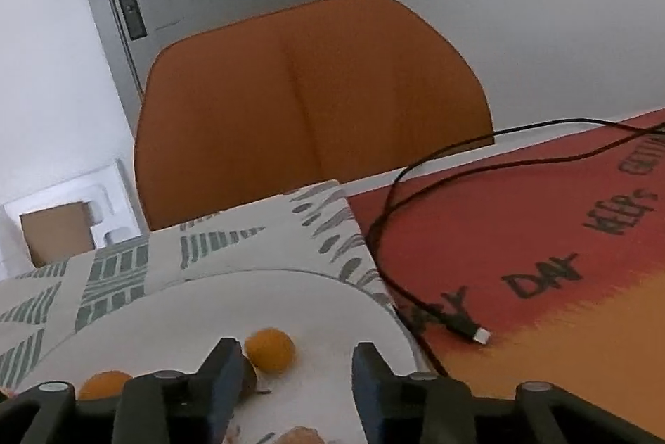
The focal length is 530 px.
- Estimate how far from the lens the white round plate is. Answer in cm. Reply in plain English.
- Somewhere near 28.8cm.
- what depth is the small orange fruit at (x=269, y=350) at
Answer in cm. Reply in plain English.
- Estimated at 25.2cm.
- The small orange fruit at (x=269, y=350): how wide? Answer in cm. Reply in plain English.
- Roughly 2.2cm.
